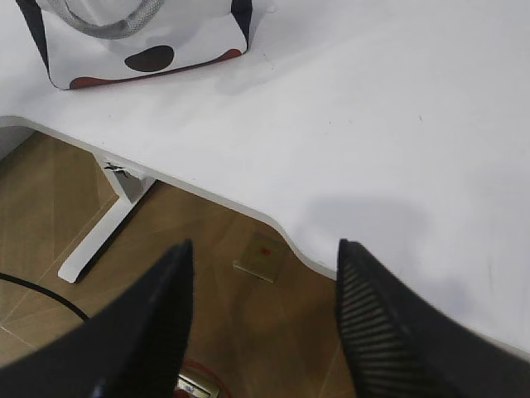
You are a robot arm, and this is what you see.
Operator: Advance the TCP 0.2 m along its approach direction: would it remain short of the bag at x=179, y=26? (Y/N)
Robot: Y
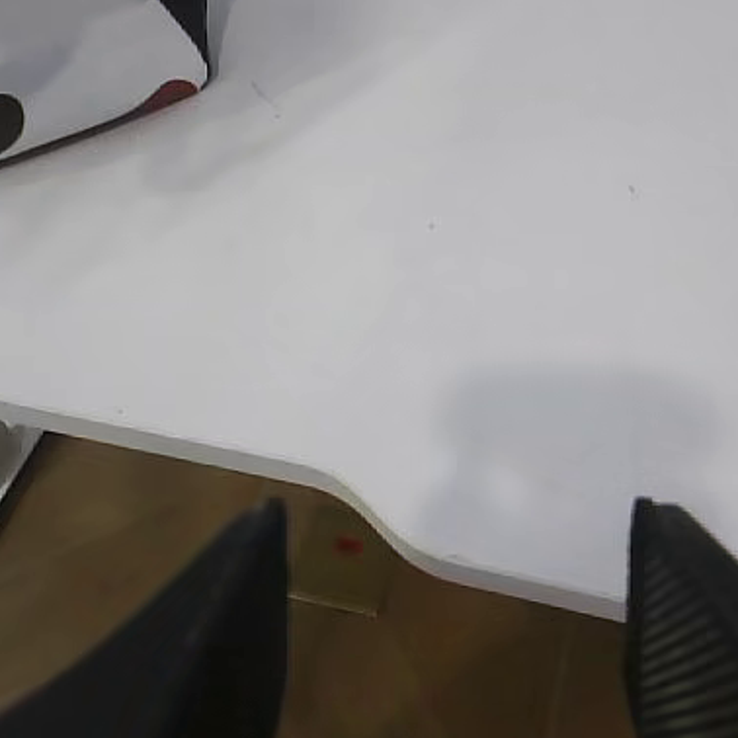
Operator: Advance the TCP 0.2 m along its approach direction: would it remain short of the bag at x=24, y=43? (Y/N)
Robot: Y
